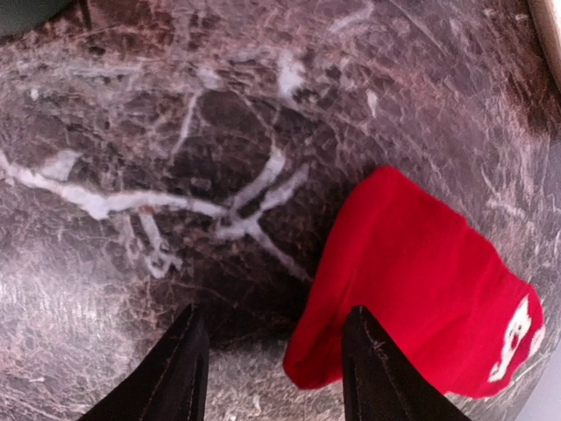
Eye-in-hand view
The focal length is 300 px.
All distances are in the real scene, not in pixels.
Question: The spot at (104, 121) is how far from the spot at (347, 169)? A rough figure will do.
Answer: 3 inches

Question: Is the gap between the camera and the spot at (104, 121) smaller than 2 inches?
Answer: No

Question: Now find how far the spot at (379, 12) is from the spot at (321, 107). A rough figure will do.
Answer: 2 inches

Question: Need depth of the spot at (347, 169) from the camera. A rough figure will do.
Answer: 4 inches

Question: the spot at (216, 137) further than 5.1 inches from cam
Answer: No

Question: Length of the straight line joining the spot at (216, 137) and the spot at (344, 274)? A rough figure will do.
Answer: 2 inches

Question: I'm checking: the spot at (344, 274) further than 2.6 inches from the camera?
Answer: Yes

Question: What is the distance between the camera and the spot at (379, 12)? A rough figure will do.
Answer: 4 inches

